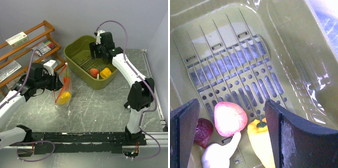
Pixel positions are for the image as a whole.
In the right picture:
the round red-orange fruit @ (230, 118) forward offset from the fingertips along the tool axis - 4.6 cm
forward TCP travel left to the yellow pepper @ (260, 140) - 1.3 cm
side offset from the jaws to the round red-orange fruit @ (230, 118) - 0.7 cm to the left
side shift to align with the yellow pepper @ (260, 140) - 4.6 cm to the right
